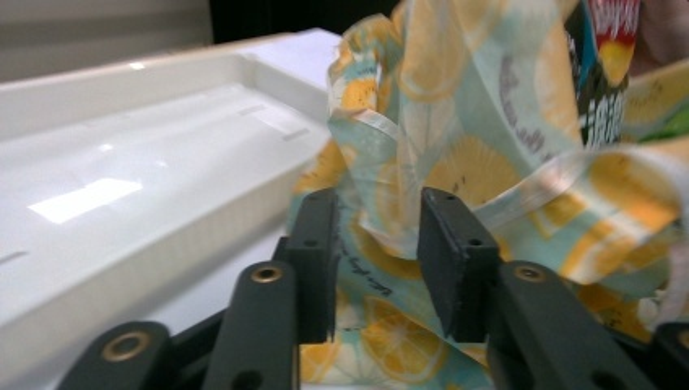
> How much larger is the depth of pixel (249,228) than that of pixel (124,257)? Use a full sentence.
The distance from the camera to pixel (249,228) minus the distance to pixel (124,257) comes out to 6.8 centimetres.
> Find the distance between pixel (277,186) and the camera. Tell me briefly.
The camera depth at pixel (277,186) is 22.9 centimetres.
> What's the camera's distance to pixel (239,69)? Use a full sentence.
Relative to the camera, pixel (239,69) sits at a depth of 39.8 centimetres.
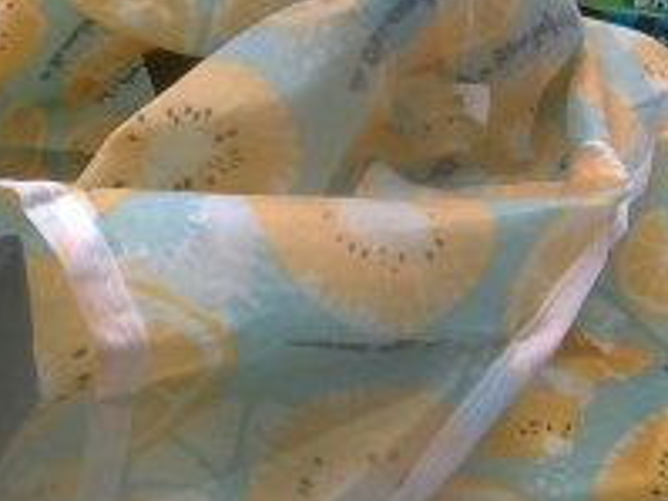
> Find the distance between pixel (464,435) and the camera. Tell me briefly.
The camera depth at pixel (464,435) is 15.3 centimetres.
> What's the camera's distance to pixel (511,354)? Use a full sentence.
Relative to the camera, pixel (511,354) sits at a depth of 15.6 centimetres.
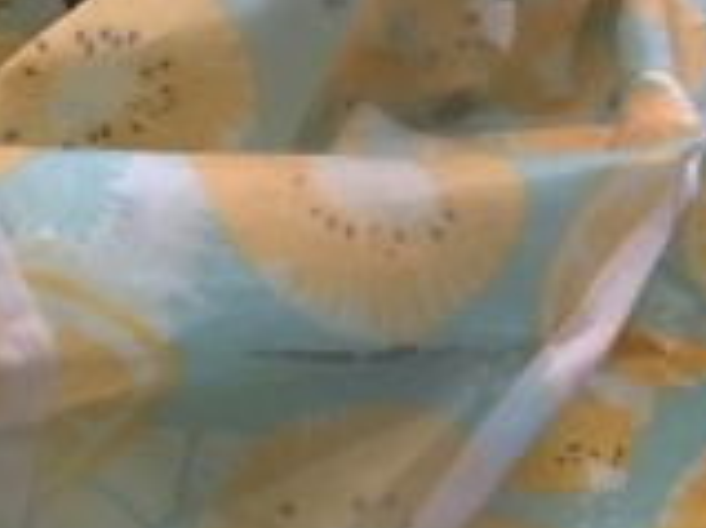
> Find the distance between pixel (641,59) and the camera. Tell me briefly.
The camera depth at pixel (641,59) is 18.2 centimetres.
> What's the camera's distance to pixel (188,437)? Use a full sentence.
Relative to the camera, pixel (188,437) sits at a depth of 13.4 centimetres.
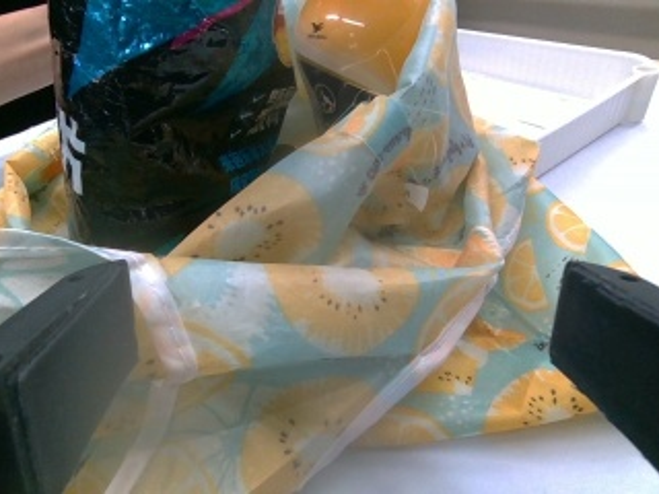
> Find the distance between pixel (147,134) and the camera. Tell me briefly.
The camera depth at pixel (147,134) is 12.0 centimetres.
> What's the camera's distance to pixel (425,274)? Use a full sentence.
Relative to the camera, pixel (425,274) sits at a depth of 14.1 centimetres.
